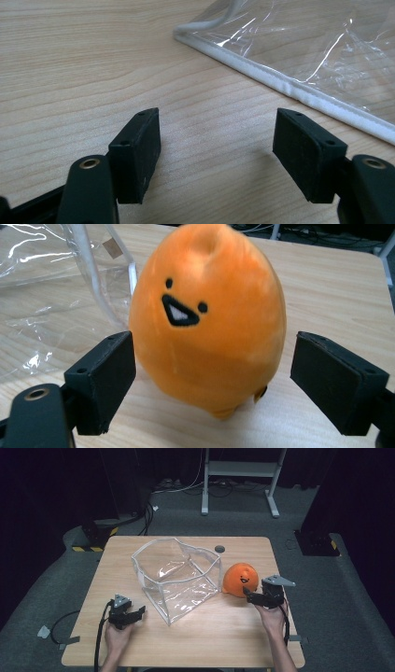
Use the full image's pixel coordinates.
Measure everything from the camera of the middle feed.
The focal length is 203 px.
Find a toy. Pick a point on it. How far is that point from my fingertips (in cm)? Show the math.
Where the fingertips would meet: pixel (213, 347), depth ≈ 11.2 cm
Toy: pixel (210, 318), depth ≈ 10.6 cm
Ahead = object depth − fingertip depth = 10.6 − 11.2 = -0.6 cm
Right of the fingertips ≈ -0.2 cm
Down from the fingertips ≈ -1.6 cm
Straight-line distance = √(ahead² + right² + down²) = √((-0.6)² + (-0.2)² + (-1.6)²) = 1.7 cm
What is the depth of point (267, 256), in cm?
34.8
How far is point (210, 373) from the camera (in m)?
0.12
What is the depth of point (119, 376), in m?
0.08
